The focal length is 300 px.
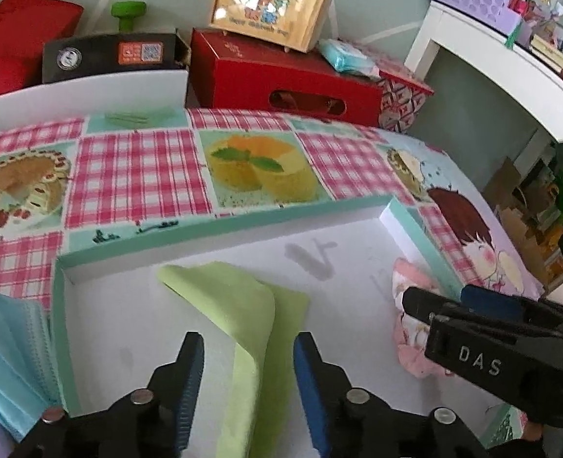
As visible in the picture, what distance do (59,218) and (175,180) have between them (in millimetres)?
105

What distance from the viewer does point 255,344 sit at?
0.445ft

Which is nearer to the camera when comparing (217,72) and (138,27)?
(217,72)

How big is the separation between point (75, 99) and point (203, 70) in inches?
8.45

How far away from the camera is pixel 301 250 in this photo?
0.768 feet

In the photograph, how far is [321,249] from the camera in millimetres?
242

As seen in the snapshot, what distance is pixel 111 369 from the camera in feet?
0.45

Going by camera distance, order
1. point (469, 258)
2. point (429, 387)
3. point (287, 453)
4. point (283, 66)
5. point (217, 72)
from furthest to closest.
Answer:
point (283, 66) → point (217, 72) → point (469, 258) → point (429, 387) → point (287, 453)

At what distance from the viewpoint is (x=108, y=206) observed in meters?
0.21

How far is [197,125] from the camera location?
0.31 metres

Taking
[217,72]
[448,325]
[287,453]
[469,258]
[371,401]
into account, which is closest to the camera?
[371,401]

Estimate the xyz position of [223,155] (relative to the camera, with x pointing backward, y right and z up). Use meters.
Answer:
(-0.287, -0.056, 0.074)

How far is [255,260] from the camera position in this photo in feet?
0.71

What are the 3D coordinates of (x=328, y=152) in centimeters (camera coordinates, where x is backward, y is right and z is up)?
(-34.7, 5.8, 9.1)

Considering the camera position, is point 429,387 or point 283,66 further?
point 283,66

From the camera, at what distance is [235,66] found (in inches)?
15.52

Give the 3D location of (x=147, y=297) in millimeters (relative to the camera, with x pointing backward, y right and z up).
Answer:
(-172, -85, -42)

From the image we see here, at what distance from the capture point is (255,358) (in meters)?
0.13

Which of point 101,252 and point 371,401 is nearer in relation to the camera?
point 371,401

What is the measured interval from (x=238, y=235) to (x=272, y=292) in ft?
0.16

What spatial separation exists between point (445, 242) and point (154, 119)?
35.9 centimetres

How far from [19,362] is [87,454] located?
0.09 metres

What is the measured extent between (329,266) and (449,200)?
25.6 cm
